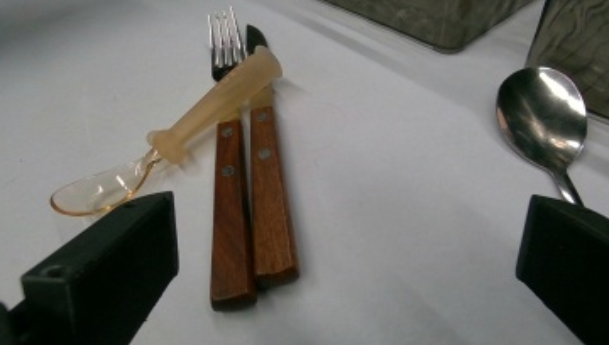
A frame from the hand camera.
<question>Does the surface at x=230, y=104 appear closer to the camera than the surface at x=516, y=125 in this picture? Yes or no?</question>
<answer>No.</answer>
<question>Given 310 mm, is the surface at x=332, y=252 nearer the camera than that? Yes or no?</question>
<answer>Yes.</answer>
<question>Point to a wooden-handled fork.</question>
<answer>x=232, y=212</answer>
